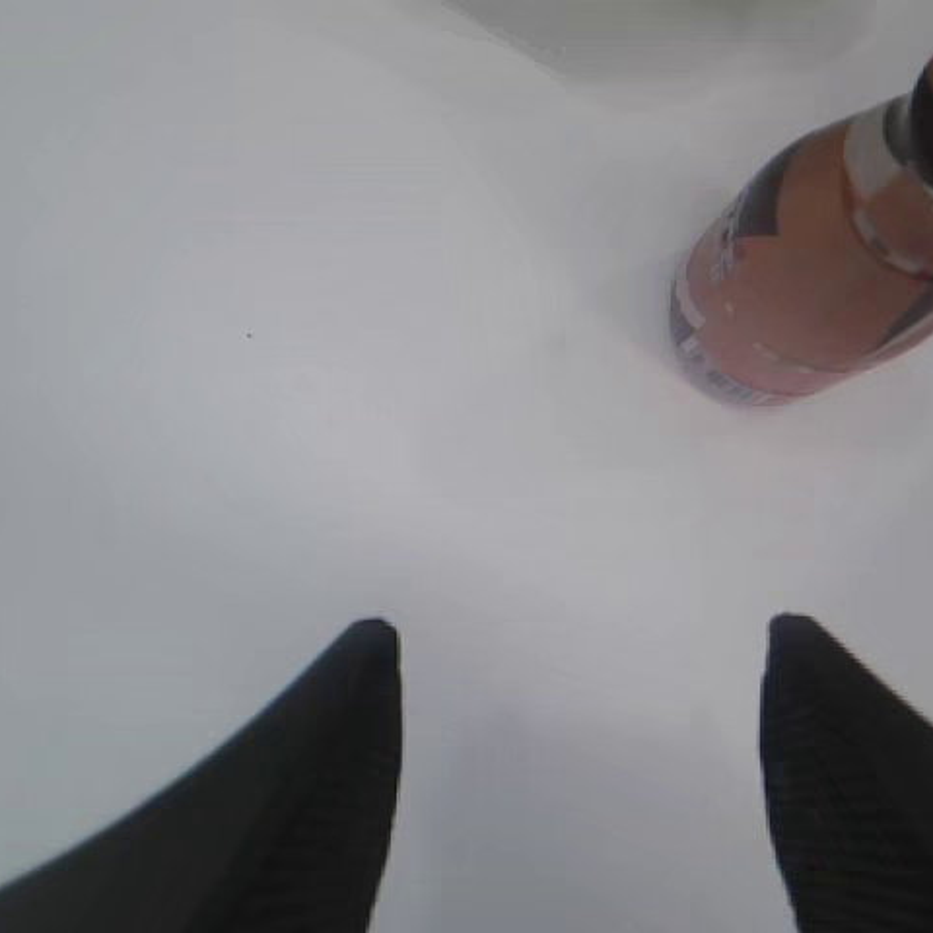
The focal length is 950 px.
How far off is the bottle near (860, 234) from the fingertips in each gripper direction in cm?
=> right 5.5 centimetres, up 4.2 centimetres, forward 8.9 centimetres
